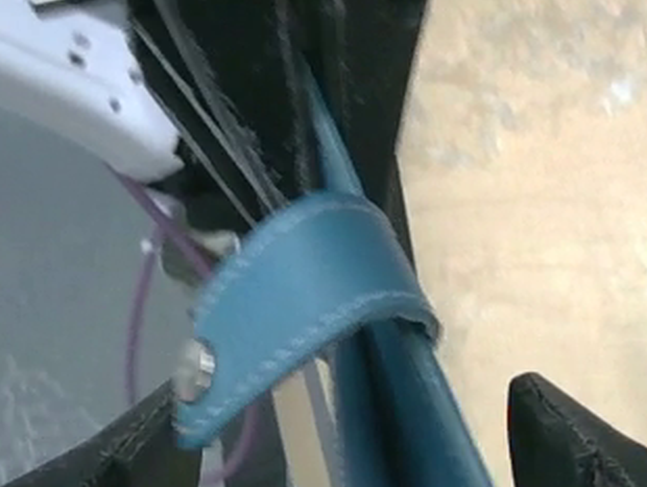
Is point column 324, row 143 at less than 6 centimeters from the camera? Reply YES or NO. NO
Is point column 616, row 34 at less than 100 centimeters from the camera? Reply YES or NO. YES
Is point column 370, row 329 at less than 30 centimeters from the camera? Reply YES or NO. YES
Is point column 416, row 285 at less than 20 centimeters from the camera? Reply YES or NO. YES
Is point column 433, row 120 at less than 81 centimeters from the camera? Reply YES or NO. YES
